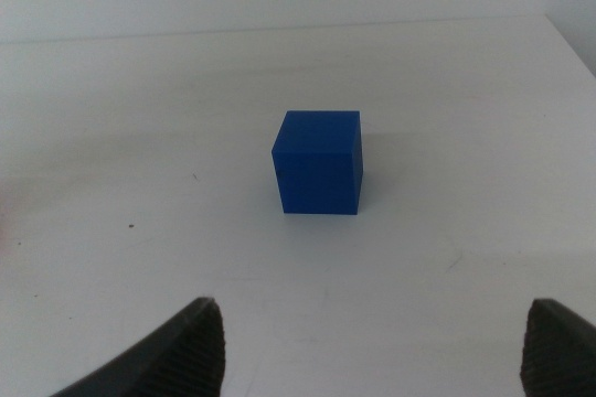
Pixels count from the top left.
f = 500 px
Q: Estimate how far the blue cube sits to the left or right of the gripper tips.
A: 2.5 centimeters to the left.
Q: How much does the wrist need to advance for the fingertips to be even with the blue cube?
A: Something like 19.9 centimeters.
